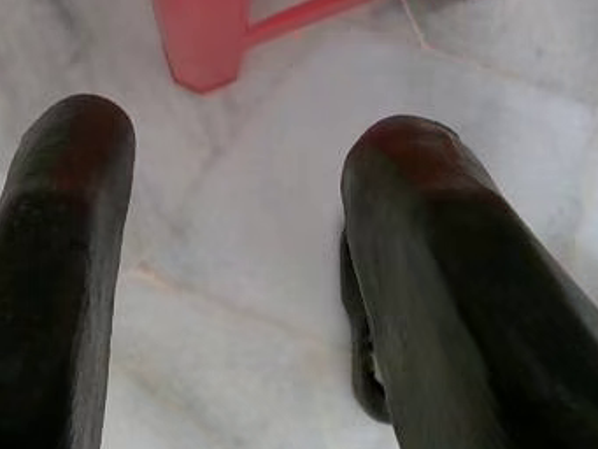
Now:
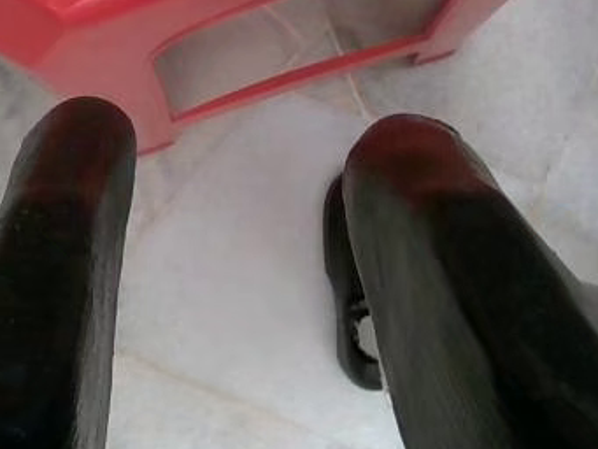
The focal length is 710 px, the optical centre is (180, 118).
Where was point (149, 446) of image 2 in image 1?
[221, 383]
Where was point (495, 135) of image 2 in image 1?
[555, 61]
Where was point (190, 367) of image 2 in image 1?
[259, 301]
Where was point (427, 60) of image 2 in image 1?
out of view
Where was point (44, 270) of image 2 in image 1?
on the gripper
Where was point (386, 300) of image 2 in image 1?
on the gripper
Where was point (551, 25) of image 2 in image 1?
out of view
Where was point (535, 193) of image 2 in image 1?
out of view
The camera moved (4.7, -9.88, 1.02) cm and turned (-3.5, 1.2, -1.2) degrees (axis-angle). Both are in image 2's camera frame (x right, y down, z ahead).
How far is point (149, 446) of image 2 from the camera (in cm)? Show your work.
Same point in image 1: (221, 383)
Lens distortion: small
Corrected for the turn = (221, 383) rotated by (3.5, -1.2, 1.2) degrees = (200, 335)
Disparity in y = 335 − 446 = -111 px
Pixels from centre = 335 − 118 = 217 px
Depth = (focal length × move down − pixels from centre × move ahead) ÷ disparity = (710 × (-9.88) − 217 × 1.02) ÷ (-111) = (-7014.8 − 221.34) ÷ (-111) = -7236.14 ÷ (-111) = 65.2 cm
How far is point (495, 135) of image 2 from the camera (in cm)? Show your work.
Same point in image 1: (555, 61)
Lens distortion: small
Corrected for the turn = (555, 61) rotated by (3.5, -1.2, 1.2) degrees = (540, 26)
Disparity in y = 26 − 135 = -109 px
Pixels from centre = 26 − 118 = -92 px
Depth = (focal length × move down − pixels from centre × move ahead) ÷ disparity = (710 × (-9.88) − (-92) × 1.02) ÷ (-109) = (-7014.8 − (-93.84)) ÷ (-109) = -6920.96 ÷ (-109) = 63.5 cm
